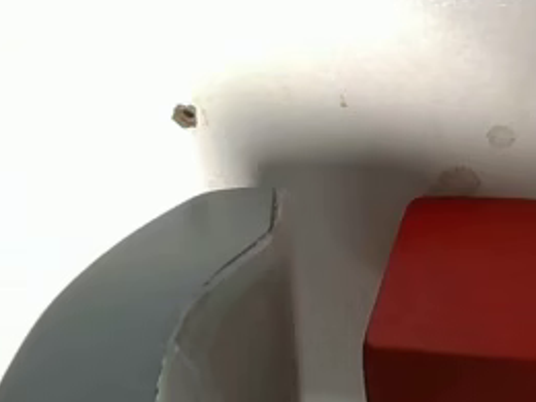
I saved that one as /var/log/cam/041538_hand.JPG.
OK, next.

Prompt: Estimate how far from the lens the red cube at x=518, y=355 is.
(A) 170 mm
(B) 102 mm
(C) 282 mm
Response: B

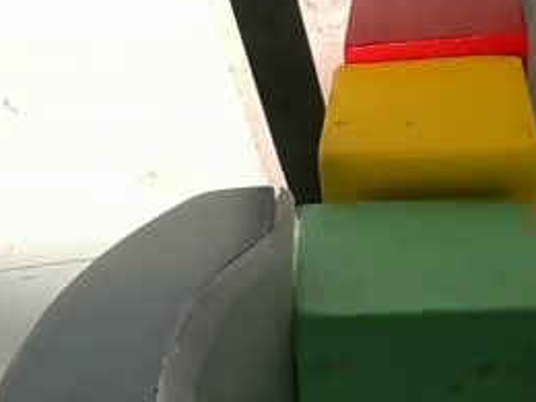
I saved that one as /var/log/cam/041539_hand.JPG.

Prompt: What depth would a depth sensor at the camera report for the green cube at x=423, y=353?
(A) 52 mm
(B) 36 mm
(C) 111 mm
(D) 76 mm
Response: C

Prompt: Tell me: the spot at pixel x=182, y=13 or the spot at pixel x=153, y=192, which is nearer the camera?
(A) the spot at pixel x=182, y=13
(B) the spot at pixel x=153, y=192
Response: A

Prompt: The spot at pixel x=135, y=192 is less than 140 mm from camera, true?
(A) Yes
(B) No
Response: B

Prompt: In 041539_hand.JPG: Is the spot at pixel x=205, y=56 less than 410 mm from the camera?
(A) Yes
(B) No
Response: A

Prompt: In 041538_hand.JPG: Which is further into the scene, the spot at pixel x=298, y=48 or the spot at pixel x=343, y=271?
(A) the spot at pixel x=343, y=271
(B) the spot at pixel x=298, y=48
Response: A

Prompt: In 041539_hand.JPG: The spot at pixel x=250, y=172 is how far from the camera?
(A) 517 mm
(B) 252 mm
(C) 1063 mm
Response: B

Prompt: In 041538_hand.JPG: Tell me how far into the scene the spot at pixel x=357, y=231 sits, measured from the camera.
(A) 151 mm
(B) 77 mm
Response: A

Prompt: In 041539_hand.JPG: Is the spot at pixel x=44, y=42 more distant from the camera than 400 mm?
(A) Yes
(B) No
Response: B

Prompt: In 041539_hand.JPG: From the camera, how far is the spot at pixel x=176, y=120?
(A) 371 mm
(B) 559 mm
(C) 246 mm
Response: C

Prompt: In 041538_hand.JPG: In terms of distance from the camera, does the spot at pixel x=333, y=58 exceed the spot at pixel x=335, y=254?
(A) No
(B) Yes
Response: A

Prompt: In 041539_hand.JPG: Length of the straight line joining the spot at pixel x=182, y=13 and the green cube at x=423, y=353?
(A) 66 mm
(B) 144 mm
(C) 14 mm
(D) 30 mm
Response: B

